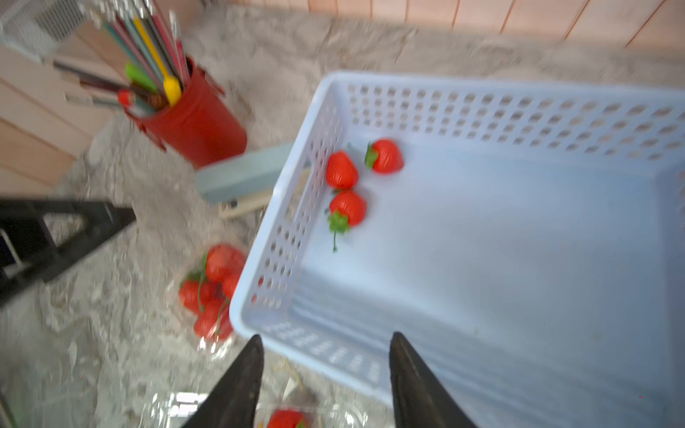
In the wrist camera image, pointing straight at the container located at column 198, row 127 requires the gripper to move up.
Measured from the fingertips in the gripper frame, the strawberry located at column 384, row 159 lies 2 in to the right, 1 in up and 8 in forward.
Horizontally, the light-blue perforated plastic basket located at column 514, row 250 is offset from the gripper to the right.
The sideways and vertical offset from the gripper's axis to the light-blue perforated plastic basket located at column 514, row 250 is 7 in to the right and 2 in down.
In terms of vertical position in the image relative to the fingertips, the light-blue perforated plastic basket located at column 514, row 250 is further up.
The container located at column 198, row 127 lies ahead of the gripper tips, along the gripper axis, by 9 in.
